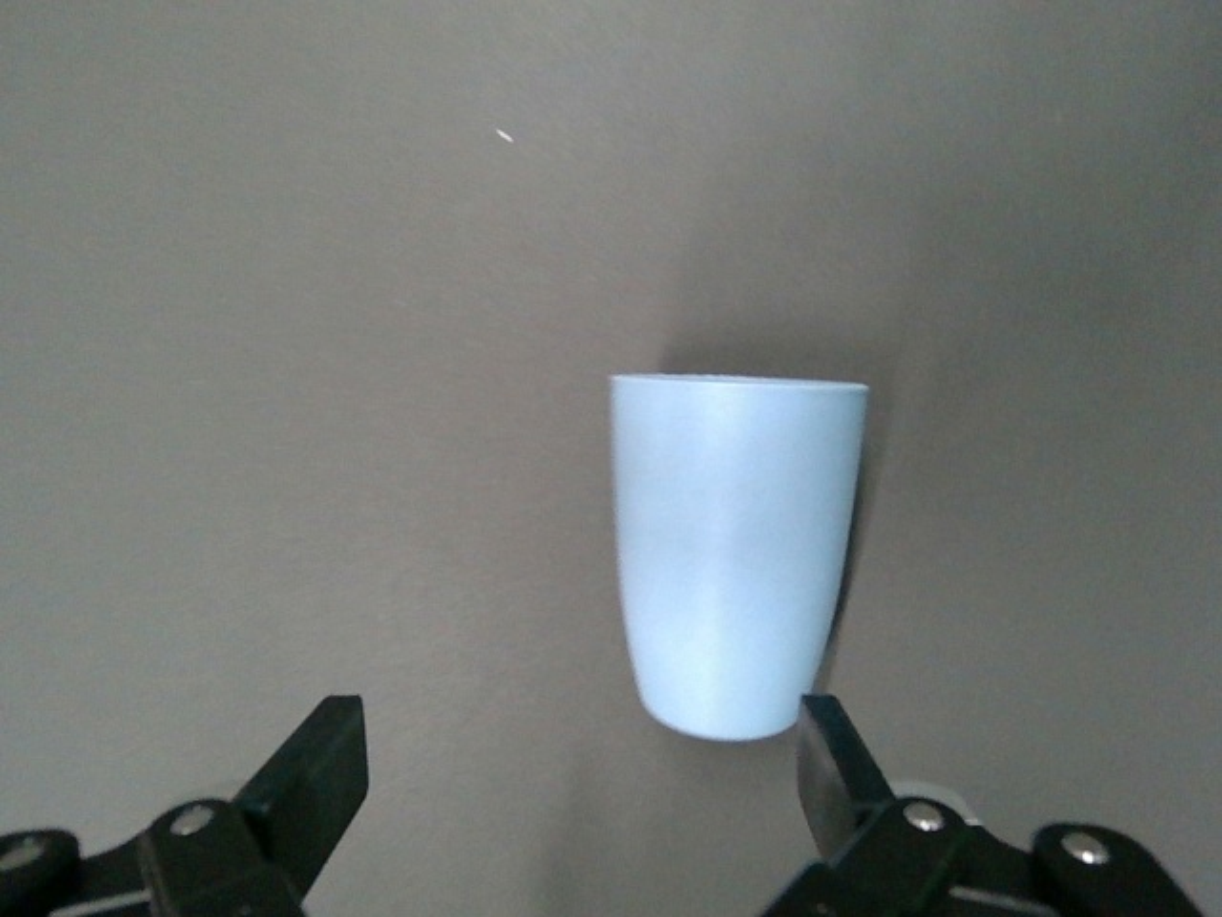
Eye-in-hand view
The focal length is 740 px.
From this photo, how wide is the light-blue cup at (736,467)? Use millimeters.
Answer:
68 mm
How far away from the viewer does the light-blue cup at (736,467) sit? Use millimeters.
Answer:
198 mm
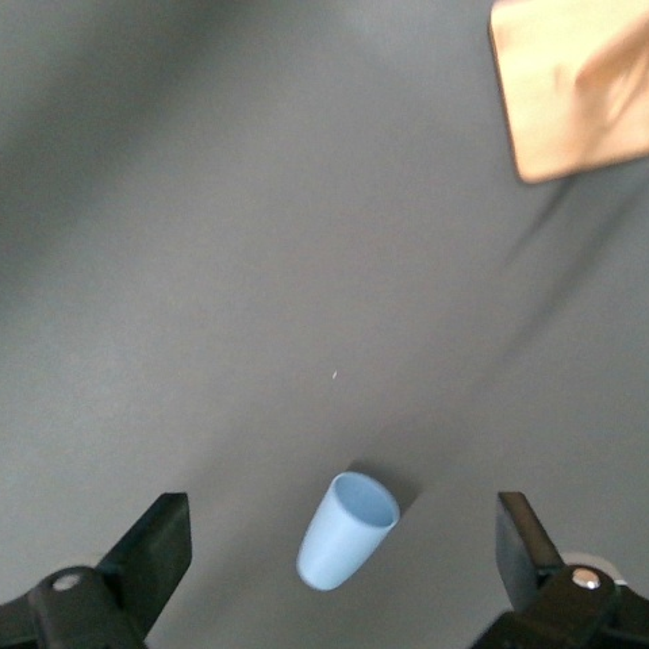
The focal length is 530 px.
How far away from the viewer does the light-blue cup at (329,553) sit? Use millimeters.
Answer:
529 mm
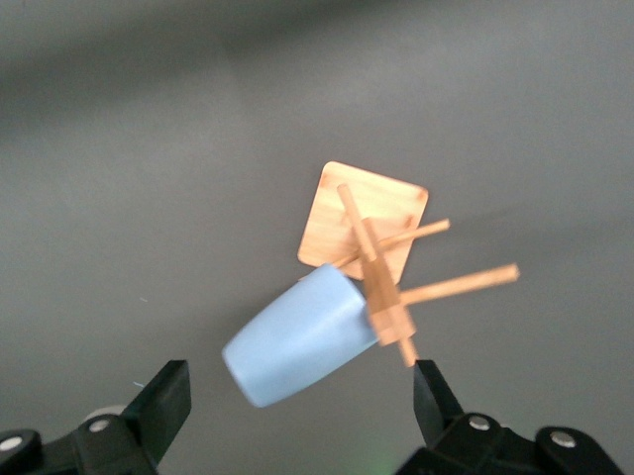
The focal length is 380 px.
How far away from the viewer does the light-blue cup at (313,329) sit? Use millimeters.
Answer:
278 mm
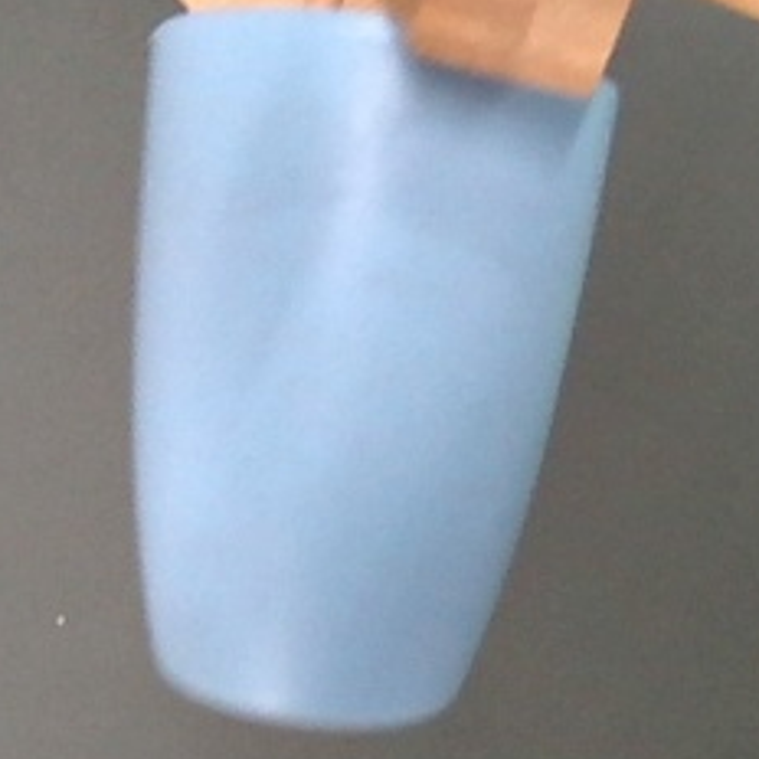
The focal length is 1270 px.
How far away from the viewer does the light-blue cup at (371,217) sit? Use millimeters.
Answer:
182 mm
